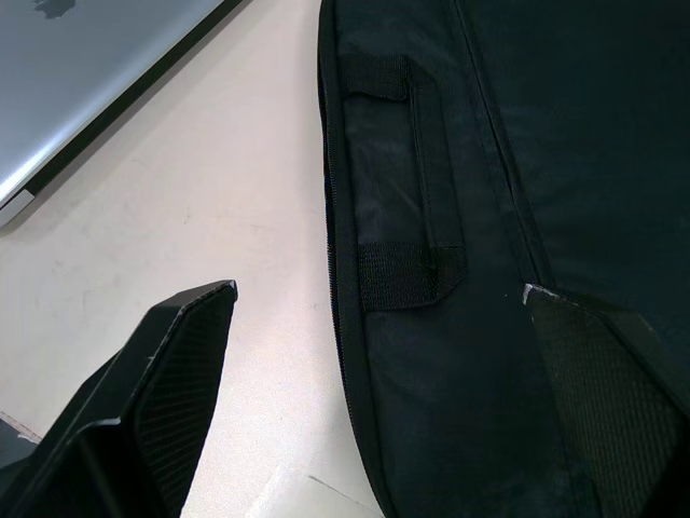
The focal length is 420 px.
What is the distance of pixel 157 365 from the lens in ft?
0.214

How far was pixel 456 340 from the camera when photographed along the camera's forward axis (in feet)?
0.619

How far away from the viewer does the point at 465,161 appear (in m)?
0.228

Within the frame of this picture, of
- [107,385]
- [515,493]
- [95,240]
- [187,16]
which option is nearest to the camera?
[107,385]

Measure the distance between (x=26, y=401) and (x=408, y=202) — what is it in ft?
0.652

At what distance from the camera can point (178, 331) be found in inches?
2.82

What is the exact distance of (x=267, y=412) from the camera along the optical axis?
179mm

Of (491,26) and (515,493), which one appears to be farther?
(491,26)

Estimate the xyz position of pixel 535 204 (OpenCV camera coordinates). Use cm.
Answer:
(9.6, -2.7, 21.5)

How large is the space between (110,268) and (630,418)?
220mm

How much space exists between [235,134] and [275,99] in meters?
0.034

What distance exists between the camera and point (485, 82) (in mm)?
248

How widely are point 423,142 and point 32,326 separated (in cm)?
21.6

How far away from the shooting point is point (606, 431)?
0.236 ft

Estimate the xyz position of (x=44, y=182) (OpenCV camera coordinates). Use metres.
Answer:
(-0.169, -0.041, 0.234)

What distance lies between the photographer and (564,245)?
0.206 metres

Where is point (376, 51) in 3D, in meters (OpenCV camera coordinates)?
(0.019, -0.126, 0.258)

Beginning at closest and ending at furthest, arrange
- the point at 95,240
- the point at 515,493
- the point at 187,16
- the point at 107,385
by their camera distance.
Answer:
the point at 107,385 < the point at 515,493 < the point at 95,240 < the point at 187,16

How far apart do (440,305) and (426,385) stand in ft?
0.120

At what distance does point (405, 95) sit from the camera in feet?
0.793

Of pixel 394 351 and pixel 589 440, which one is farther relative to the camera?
pixel 394 351

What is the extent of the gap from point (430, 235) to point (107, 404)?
0.558 feet

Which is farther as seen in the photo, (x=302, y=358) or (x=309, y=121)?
(x=309, y=121)
